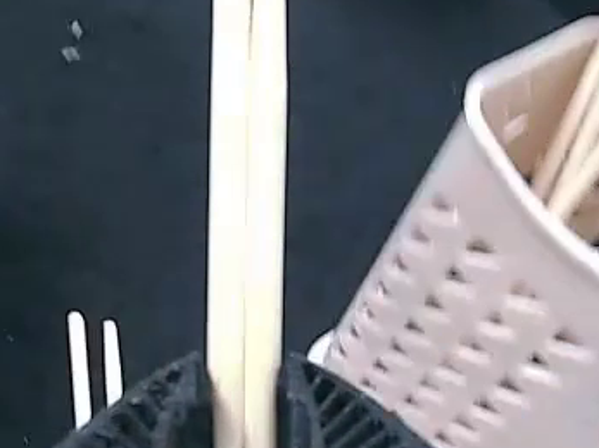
the spot at (580, 357) z-depth: 20.5cm
excess range of the spot at (99, 16) relative to the spot at (575, 438): 17.2cm
the spot at (420, 355) depth (from camera): 26.1cm
farther one between the spot at (460, 190) and the spot at (321, 142): the spot at (321, 142)
spatial distance the spot at (420, 355) to the spot at (460, 190): 7.6cm
the spot at (591, 395) z-depth: 21.0cm
